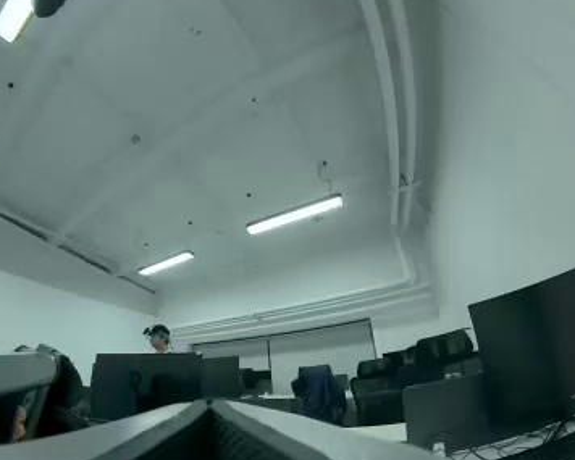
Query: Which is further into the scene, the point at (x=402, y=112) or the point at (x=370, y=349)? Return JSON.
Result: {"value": "point at (x=370, y=349)"}
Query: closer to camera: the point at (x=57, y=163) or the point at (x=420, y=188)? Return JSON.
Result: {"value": "point at (x=57, y=163)"}
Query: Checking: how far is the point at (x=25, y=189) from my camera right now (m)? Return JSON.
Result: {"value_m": 2.16}
